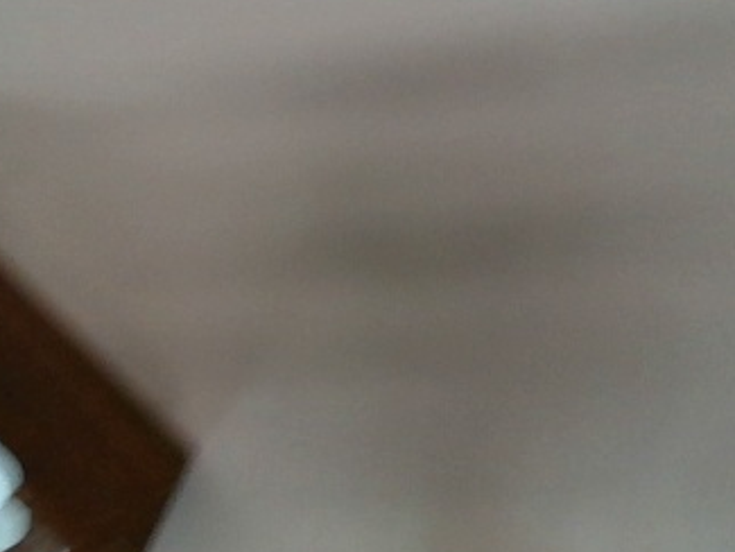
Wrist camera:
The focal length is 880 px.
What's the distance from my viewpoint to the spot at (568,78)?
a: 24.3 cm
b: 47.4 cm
b
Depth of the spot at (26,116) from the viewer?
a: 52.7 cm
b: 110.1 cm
a
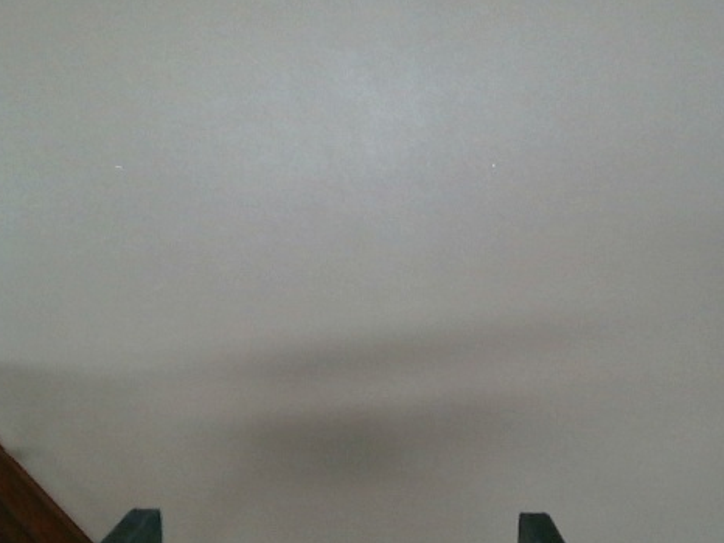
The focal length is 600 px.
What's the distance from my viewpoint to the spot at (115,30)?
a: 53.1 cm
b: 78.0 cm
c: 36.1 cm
a
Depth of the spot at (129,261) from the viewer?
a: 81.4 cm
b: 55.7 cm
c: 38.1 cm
b
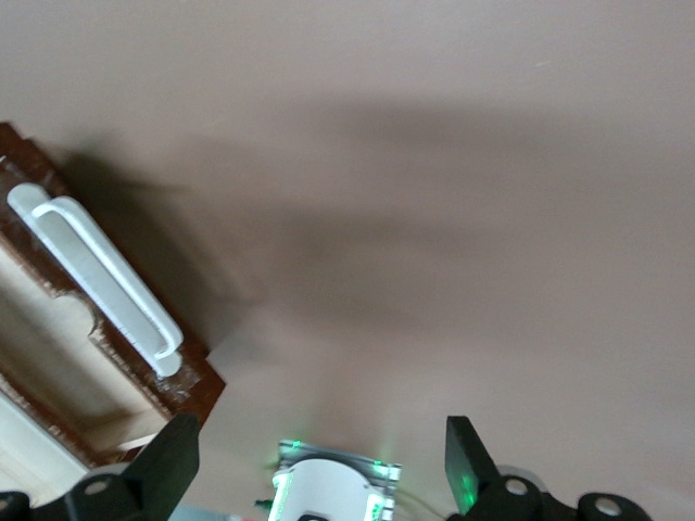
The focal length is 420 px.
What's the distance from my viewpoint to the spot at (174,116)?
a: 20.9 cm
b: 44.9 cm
b
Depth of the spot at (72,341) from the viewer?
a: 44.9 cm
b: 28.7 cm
a
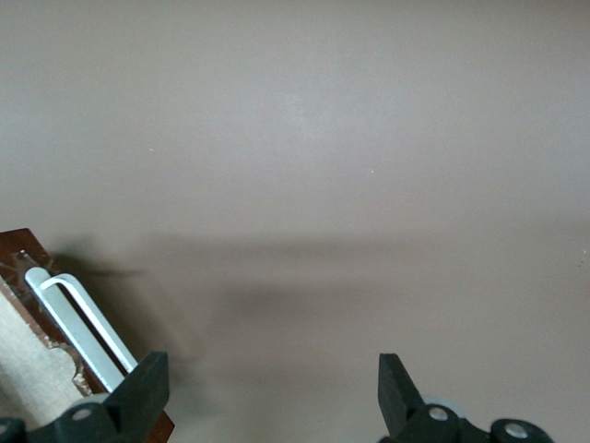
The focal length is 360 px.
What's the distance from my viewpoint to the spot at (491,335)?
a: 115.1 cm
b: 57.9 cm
b
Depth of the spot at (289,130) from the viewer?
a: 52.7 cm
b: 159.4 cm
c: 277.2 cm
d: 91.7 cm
a
